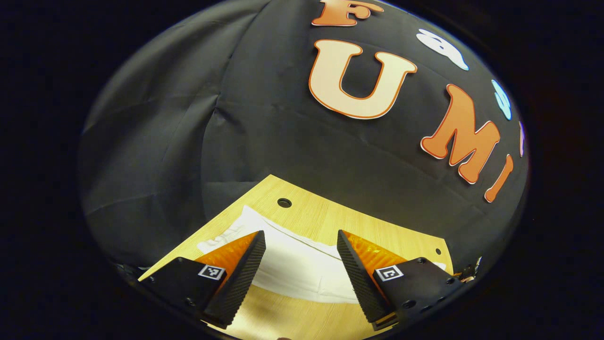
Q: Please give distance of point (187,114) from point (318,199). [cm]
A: 63.5 cm
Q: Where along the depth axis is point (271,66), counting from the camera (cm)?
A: 37.5 cm
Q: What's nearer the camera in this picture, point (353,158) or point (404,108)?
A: Point (404,108)
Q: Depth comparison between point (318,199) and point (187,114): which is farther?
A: Point (318,199)
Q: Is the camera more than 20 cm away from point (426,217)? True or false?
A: True
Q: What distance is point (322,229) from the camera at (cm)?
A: 47.6 cm
